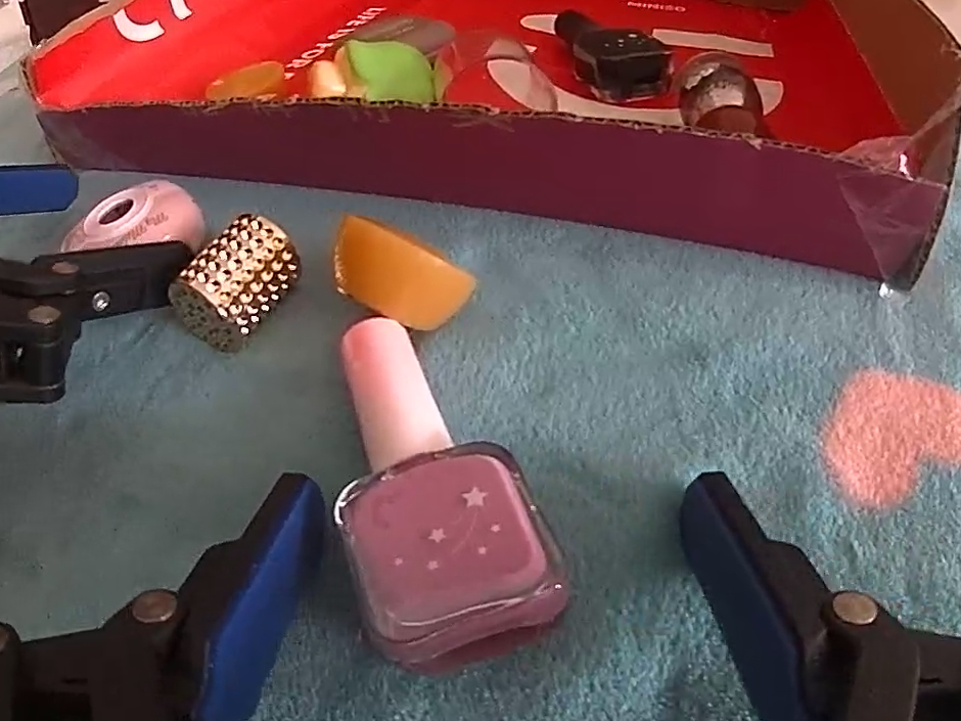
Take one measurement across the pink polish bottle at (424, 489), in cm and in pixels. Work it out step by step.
True size ~ 3.3 cm
Edges: (334, 518), (514, 462)
Size in pixels = sqrt((514 - 334)**2 + (518 - 462)**2) = 189 px
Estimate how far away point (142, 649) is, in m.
0.062
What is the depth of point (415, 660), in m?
0.090
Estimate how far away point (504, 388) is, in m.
0.145
